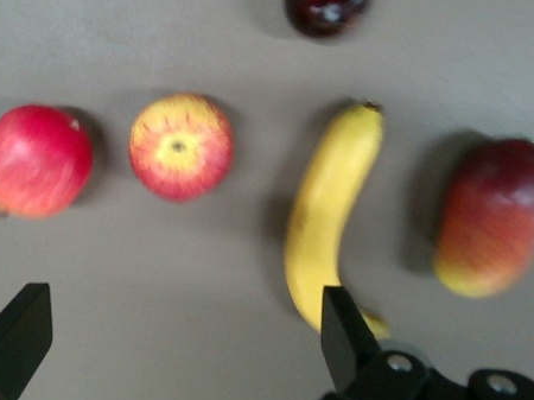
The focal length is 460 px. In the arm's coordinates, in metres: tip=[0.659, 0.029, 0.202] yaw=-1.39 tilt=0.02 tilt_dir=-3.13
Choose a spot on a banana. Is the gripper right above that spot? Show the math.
Banana: at (330, 216)
Going straight down, the gripper lands at: (203, 187)
Error right in the image ~ 0.093 m
Error up in the image ~ -0.015 m
Image right, in the arm's axes = (cos(yaw), sin(yaw)) = (cos(-1.39), sin(-1.39)) = (0.180, -0.984)
Image up, in the arm's axes = (-sin(yaw), cos(yaw)) = (0.984, 0.180)
Move = error right * image right + error up * image up = 0.093 * (0.180, -0.984) + (-0.015) * (0.984, 0.180) = (0.002, -0.094) m
Goal = tip + move = (0.659, 0.029) + (0.002, -0.094) = (0.661, -0.065) m
Distance to move = sqrt(0.002**2 + (-0.094)**2) = 0.094 m
Lined up (within 0.02 m)? 0.094 >= 0.02, so no
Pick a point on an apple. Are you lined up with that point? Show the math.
Apple: at (182, 147)
Going straight down, the gripper lands at: (203, 187)
Error right in the image ~ -0.011 m
Error up in the image ~ 0.042 m
Image right, in the arm's axes = (cos(yaw), sin(yaw)) = (cos(-1.39), sin(-1.39)) = (0.180, -0.984)
Image up, in the arm's axes = (-sin(yaw), cos(yaw)) = (0.984, 0.180)
Move = error right * image right + error up * image up = -0.011 * (0.180, -0.984) + 0.042 * (0.984, 0.180) = (0.039, 0.018) m
Goal = tip + move = (0.659, 0.029) + (0.039, 0.018) = (0.698, 0.047) m
Distance to move = sqrt(0.039**2 + 0.018**2) = 0.043 m
Lined up (within 0.02 m)? 0.043 >= 0.02, so no
